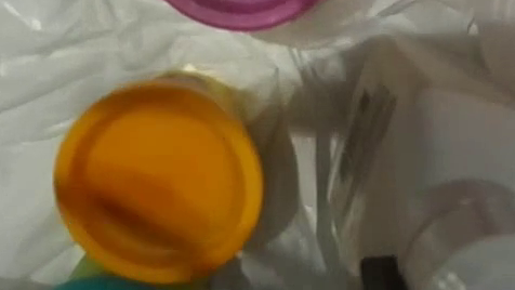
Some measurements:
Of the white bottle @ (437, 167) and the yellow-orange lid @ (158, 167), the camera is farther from the yellow-orange lid.
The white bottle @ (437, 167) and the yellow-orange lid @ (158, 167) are 3 in apart.
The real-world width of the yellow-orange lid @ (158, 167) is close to 2 in.
